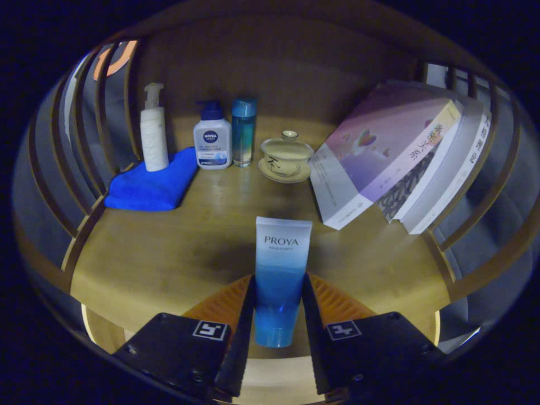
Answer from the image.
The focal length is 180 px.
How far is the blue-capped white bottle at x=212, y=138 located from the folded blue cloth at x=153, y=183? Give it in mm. 120
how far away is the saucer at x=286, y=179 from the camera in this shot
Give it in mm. 273
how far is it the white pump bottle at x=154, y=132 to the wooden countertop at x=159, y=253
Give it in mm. 216
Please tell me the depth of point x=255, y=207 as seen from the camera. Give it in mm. 240
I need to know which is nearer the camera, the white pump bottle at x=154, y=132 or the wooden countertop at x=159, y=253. wooden countertop
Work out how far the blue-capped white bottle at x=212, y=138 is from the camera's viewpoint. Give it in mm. 252
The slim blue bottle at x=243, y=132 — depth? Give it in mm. 269
